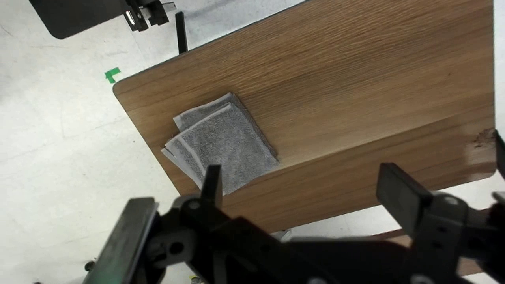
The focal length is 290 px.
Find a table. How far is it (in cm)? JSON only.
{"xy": [355, 99], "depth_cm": 51.9}
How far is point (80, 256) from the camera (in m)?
1.756
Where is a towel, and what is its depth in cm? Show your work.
Location: (229, 146)
Opposite edges: (193, 108), (239, 188)
Span in pixels = sqrt((239 - 193)**2 + (188 - 108)**2) = 92 px
Real span ~ 17.9 cm
Distance from the camera = focal length * real span / span in pixels = 290 * 17.9 / 92 = 56.4 cm
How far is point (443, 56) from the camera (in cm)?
47.6
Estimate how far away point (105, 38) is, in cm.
112.2
